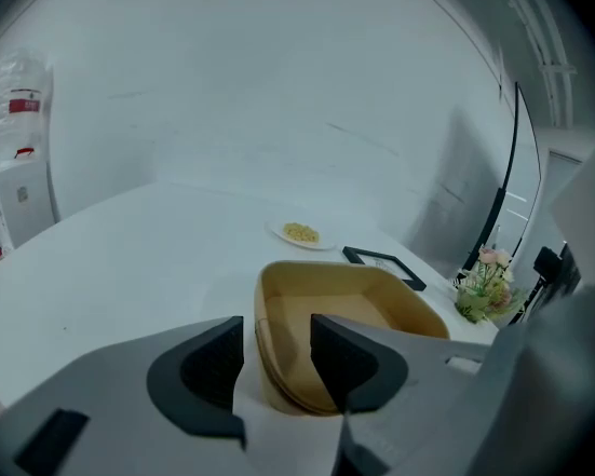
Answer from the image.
(1) I want to know how far the container @ (356,311) is from the camera. Give it in inches.
Solution: 6.1
(2) Depth estimate for the surface at (405,236), please. Give it in inches.
Solution: 31.0
(3) The surface at (329,271) — depth, in inches?
Solution: 6.0
(4) I'd like the distance from the camera to the surface at (173,280). Give it in inches.
Solution: 6.0
(5) how far away is the surface at (214,261) from the camera in this shot
Give it in inches.
Solution: 8.1
